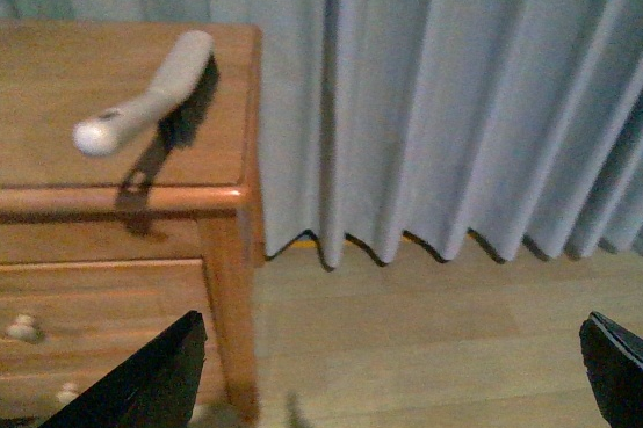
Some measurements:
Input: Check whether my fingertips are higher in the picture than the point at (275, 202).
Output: no
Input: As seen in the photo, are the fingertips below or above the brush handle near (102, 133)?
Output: below
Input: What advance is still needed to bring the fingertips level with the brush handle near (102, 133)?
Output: about 19.6cm
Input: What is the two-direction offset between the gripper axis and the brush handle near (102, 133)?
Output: 16.2cm left, 2.3cm down
